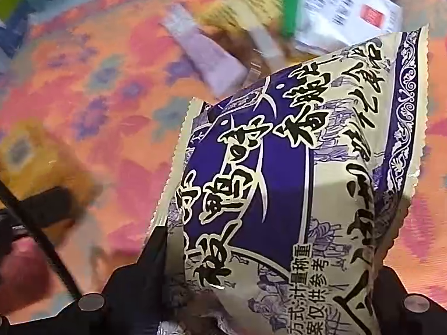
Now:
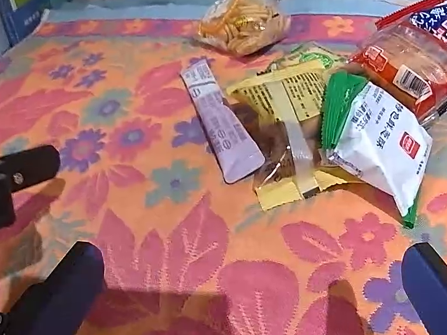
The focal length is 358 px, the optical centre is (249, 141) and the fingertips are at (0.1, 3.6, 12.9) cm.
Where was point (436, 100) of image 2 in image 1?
out of view
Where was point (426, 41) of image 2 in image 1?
out of view
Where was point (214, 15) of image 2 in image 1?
out of view
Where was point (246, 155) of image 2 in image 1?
[228, 71]
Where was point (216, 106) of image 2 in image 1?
[195, 38]
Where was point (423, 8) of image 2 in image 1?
out of view
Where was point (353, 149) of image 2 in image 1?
[314, 33]
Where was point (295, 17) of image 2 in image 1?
out of view
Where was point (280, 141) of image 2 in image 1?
[250, 47]
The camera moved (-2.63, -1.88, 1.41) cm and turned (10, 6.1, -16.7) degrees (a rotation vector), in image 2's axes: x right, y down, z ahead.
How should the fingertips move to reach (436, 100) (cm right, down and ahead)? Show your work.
Same point in image 1: out of view, so can't triangulate
Estimated depth ≈ 19.7 cm
Right of the camera ≈ 11.5 cm
Down from the camera ≈ -2.5 cm
Offset = (right, down, depth) - fingertips = (11.5, -2.5, 19.7) - (0.1, 3.6, 12.9) = (11.4, -6.1, 6.8) cm
Between the fingers? no
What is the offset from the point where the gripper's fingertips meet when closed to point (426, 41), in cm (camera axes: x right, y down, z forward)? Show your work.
Same point in image 1: out of view, so can't triangulate
Estimated depth ≈ 21.5 cm
Right of the camera ≈ 12.0 cm
Down from the camera ≈ -6.8 cm
Offset = (right, down, depth) - fingertips = (12.0, -6.8, 21.5) - (0.1, 3.6, 12.9) = (11.9, -10.4, 8.6) cm
Between the fingers? no
